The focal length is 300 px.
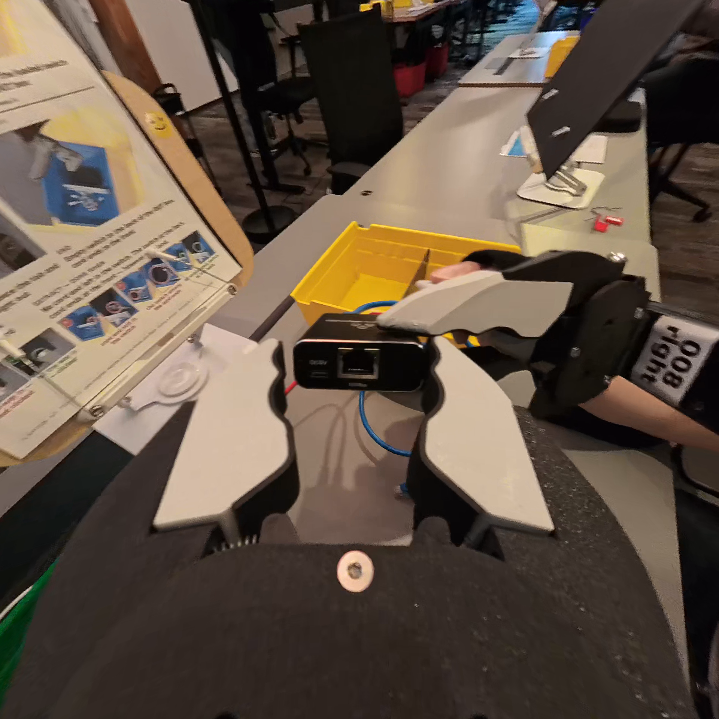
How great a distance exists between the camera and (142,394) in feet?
1.51

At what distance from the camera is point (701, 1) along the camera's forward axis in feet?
1.38

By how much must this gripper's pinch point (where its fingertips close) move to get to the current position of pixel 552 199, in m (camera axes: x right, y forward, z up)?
(0.499, 0.633, 0.402)

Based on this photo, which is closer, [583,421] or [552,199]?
[583,421]

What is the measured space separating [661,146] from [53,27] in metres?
2.30

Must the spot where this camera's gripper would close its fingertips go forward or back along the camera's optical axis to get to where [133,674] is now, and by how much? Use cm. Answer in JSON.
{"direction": "back", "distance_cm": 10.5}

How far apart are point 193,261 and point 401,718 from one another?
41.3 cm

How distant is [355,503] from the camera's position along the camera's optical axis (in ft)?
1.15

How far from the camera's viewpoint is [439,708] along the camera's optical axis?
3.7 cm

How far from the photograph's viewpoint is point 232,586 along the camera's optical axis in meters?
0.05

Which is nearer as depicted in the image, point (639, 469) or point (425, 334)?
point (425, 334)

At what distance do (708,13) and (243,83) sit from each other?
2382 millimetres

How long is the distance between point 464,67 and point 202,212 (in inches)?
239.59

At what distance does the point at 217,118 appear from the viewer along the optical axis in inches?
159.89

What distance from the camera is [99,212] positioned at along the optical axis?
0.948 ft

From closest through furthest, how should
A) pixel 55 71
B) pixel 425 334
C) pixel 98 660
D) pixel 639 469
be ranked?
pixel 98 660 < pixel 425 334 < pixel 55 71 < pixel 639 469

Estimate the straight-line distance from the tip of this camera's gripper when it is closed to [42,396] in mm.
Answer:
306

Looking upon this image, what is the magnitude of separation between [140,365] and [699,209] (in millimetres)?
2894

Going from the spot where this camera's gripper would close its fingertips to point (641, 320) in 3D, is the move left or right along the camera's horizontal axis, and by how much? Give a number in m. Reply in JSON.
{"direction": "right", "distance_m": 0.154}

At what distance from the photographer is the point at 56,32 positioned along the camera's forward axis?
25.8cm

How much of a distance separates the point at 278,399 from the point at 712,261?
239.6 centimetres

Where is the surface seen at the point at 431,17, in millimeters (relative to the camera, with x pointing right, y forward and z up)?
(822, 3458, 3921)

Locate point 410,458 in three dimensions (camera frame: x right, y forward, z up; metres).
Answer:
(0.015, 0.090, -0.030)

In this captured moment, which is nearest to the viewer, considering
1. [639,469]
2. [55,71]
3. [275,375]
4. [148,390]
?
[275,375]

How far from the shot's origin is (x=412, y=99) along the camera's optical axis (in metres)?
3.78

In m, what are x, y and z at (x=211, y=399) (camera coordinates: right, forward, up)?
(-0.044, 0.090, -0.012)

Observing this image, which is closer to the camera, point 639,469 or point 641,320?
point 641,320
